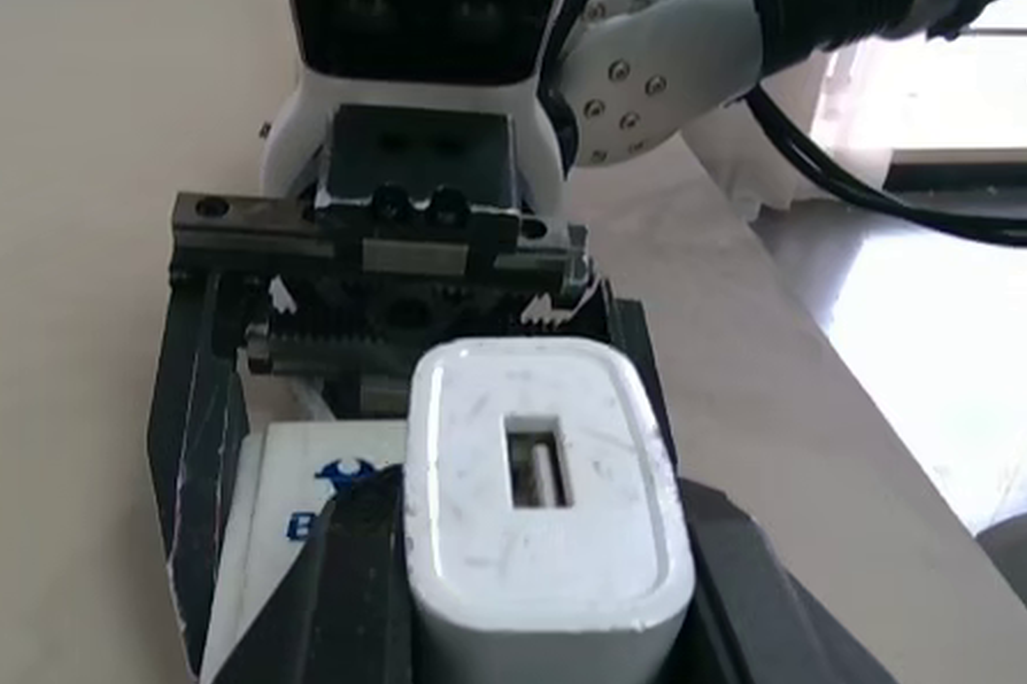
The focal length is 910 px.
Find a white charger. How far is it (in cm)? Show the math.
Pixel: (550, 563)
Edges: (422, 624), (683, 616)
Size in the image = √((683 − 422)² + (624 − 616)²) = 261 px
Physical size ≈ 2.0 cm
Distance from the camera = focal length × physical size ÷ size in the image = 910 × 2.0 ÷ 261 = 7.0 cm
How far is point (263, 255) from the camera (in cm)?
16.4
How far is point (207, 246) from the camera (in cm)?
16.5
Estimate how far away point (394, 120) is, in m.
0.17
